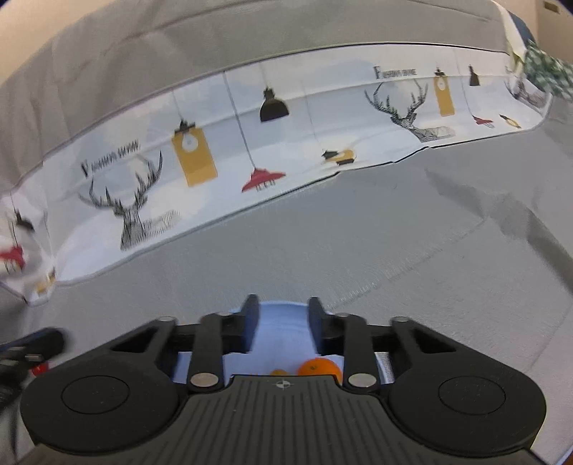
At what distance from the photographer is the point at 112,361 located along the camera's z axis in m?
0.056

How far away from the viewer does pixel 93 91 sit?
1.085 feet

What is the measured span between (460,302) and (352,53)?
19.15 inches

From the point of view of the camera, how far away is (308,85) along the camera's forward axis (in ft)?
1.473

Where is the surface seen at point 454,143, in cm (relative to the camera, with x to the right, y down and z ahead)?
(36.3, -20.5, 46.1)

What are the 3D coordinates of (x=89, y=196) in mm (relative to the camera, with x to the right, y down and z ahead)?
(-380, -83, 419)

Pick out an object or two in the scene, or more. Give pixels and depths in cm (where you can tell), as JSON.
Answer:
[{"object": "green patterned cloth", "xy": [548, 72]}, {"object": "light blue plate", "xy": [283, 318], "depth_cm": 25.2}, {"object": "grey cloth", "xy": [358, 250], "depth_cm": 31.2}, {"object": "grey cushion", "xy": [179, 36], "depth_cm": 34.3}, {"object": "white printed fabric band", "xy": [251, 125]}]

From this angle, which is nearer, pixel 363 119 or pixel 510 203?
pixel 510 203

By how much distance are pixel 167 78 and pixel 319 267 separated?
1.328 ft

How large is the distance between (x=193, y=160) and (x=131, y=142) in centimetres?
12.4

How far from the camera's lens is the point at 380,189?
38.1cm

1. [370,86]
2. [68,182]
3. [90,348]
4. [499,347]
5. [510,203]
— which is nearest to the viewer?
[499,347]

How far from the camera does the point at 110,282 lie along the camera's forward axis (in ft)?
1.122

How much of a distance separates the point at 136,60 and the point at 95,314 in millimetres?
422

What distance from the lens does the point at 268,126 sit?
0.471m

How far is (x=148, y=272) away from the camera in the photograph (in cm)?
34.5

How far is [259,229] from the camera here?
0.366 meters

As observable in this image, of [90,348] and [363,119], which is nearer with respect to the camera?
[90,348]
